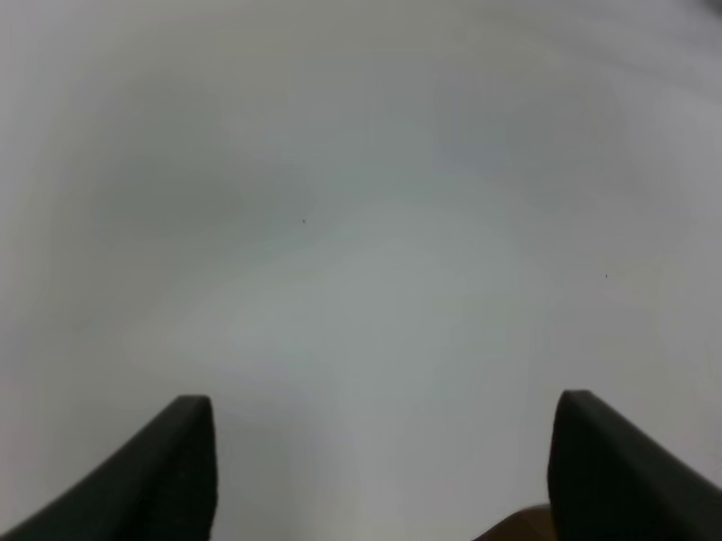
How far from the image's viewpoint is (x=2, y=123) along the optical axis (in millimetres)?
408

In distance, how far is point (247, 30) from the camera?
46.1 centimetres

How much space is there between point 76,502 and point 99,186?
33.2 cm

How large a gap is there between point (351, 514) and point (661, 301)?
20.7 cm

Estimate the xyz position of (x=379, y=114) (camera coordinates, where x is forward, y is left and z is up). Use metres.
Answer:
(0.434, -0.008, 0.102)

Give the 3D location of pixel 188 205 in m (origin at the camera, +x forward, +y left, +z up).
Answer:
(0.390, 0.101, 0.039)

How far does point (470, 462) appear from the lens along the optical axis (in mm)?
330

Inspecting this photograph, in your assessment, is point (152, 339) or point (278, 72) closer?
point (152, 339)

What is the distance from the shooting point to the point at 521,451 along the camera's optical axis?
1.100 ft

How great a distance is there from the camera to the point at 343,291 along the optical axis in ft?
1.215

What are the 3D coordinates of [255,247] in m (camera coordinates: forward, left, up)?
(0.380, 0.062, 0.015)

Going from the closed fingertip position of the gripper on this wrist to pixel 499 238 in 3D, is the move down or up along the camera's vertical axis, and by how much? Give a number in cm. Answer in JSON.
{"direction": "up", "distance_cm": 5.1}

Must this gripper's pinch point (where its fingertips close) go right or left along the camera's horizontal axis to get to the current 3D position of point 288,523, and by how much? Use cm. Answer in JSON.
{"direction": "left", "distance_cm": 3.9}

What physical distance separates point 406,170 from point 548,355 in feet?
0.453

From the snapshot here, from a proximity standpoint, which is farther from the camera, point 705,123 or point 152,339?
point 705,123

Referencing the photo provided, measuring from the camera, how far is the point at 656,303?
0.382 m

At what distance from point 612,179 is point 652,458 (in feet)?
1.149

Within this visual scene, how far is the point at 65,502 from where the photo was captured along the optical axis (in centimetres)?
9.0

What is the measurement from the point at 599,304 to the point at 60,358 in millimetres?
283

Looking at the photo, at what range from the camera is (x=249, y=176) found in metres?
0.403

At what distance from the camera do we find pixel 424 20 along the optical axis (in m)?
0.480

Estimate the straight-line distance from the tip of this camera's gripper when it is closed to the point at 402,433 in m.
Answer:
0.216

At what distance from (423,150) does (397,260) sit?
82 millimetres

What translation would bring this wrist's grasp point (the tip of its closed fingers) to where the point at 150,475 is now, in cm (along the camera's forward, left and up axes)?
(-1.6, 3.7, -0.1)

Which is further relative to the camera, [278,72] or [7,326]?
[278,72]
